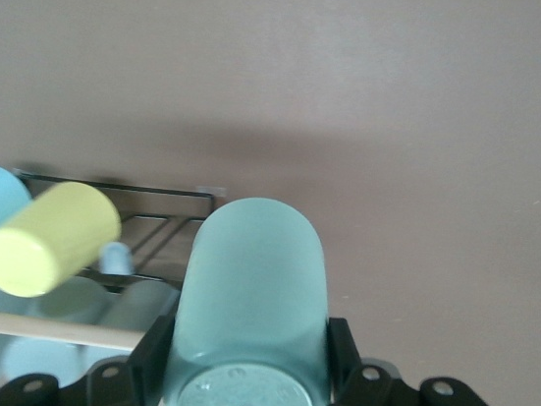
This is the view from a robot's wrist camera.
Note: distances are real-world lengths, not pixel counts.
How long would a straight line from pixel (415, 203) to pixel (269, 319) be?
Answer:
That's roughly 32.4 cm.
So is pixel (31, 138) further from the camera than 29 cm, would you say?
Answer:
Yes
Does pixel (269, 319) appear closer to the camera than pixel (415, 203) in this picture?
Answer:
Yes
